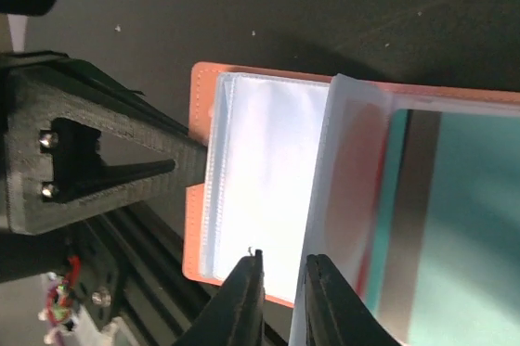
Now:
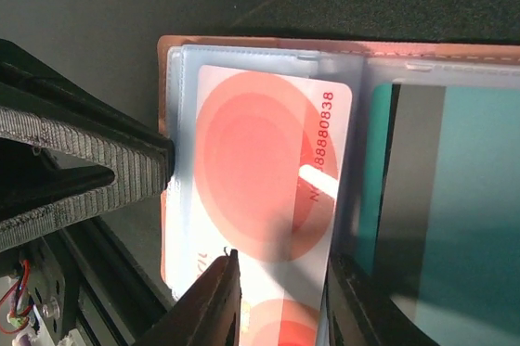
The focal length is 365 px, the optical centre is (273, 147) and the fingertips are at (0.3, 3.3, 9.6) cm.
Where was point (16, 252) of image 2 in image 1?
[66, 249]
